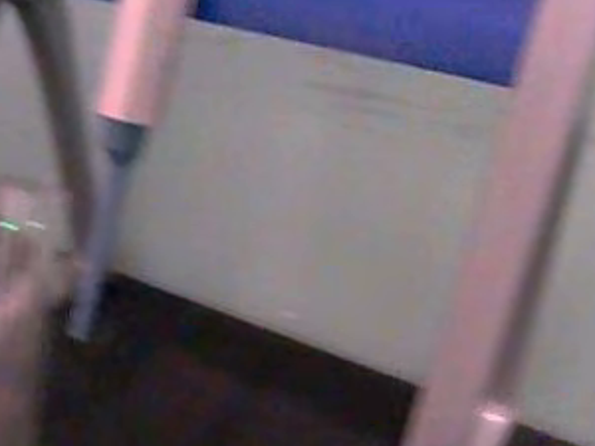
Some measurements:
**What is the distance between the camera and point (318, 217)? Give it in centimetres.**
Approx. 47.5 cm

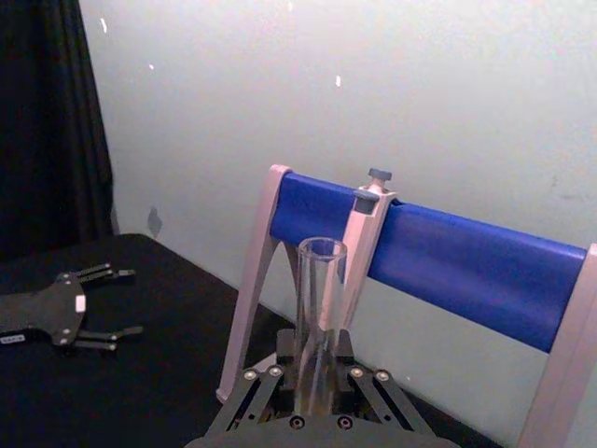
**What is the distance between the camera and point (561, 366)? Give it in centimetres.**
Approx. 22.0 cm

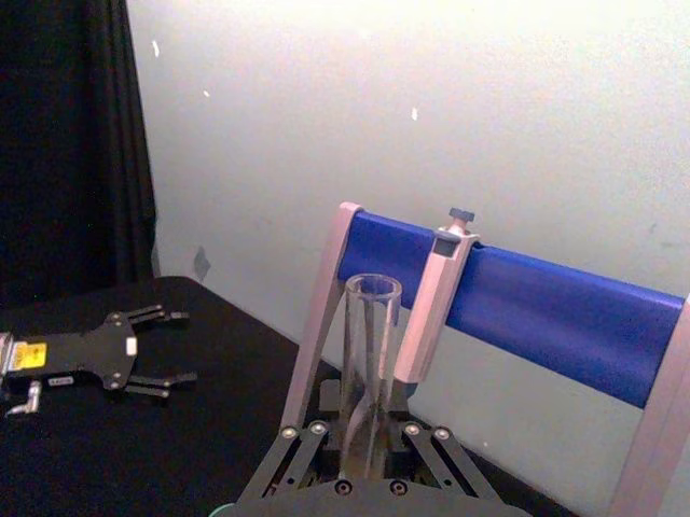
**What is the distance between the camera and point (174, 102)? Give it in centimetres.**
Approx. 80.9 cm

